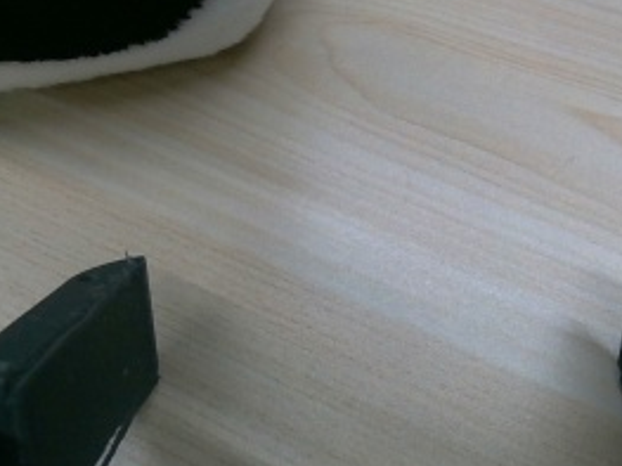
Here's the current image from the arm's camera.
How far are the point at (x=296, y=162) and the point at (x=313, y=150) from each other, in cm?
approx 0.5 cm
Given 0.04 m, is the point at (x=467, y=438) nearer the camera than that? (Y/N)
N
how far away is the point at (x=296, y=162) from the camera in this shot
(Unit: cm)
About 12.2 cm.
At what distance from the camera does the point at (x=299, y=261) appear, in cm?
It's about 11.0 cm away.
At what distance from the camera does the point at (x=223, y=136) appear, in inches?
The depth is 5.0 in.
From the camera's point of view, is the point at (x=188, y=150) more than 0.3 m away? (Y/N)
N
